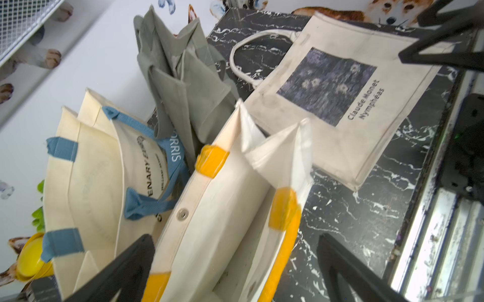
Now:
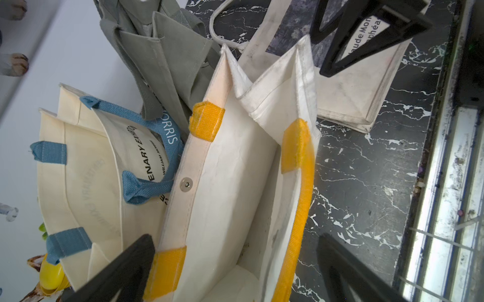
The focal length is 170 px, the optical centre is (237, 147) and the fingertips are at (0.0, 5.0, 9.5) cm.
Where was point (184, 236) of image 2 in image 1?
[171, 261]
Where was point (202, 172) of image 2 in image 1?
[198, 204]
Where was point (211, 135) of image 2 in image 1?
[213, 173]
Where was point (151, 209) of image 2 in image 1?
[145, 225]
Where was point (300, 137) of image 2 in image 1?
[288, 205]
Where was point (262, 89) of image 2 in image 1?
[264, 148]
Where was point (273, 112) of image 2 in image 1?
[271, 163]
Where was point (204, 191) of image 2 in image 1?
[197, 222]
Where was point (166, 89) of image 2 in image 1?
[181, 120]
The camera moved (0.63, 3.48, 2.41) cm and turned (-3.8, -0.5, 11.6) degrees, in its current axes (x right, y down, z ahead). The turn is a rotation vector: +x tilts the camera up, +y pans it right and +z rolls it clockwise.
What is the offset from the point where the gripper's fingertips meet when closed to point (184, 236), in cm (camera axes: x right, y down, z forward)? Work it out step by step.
Same point in image 1: (171, 261)
Lens distortion: small
Without the rotation = (171, 261) rotated by (3.8, 0.5, -11.6) degrees = (197, 255)
Shift in y = 255 - 236 = 19 px
Pixels from centre = 255 - 147 = 108 px
Depth = (focal length * move down - pixels from centre * move ahead) / shift = (170 * 3.48 - 108 * 2.41) / 19 = (591.6 - 260.28) / 19 = 331.32 / 19 = 17.4 cm
Right of the camera ~ -5.4 cm
Down from the camera ~ 8.6 cm
From the fingertips = (right, down, depth) - fingertips = (-5.4, 8.6, 17.4) - (0.0, 5.0, 9.5) = (-5.4, 3.6, 7.9) cm
Between the fingers? no
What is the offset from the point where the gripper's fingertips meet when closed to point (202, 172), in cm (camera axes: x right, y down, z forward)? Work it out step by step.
Same point in image 1: (198, 204)
Lens distortion: small, but non-square pixels can throw off triangulation
Depth ~ 18.3 cm
Right of the camera ~ -3.8 cm
Down from the camera ~ 2.5 cm
From the fingertips = (right, down, depth) - fingertips = (-3.8, 2.5, 18.3) - (0.0, 5.0, 9.5) = (-3.8, -2.5, 8.8) cm
Between the fingers? no
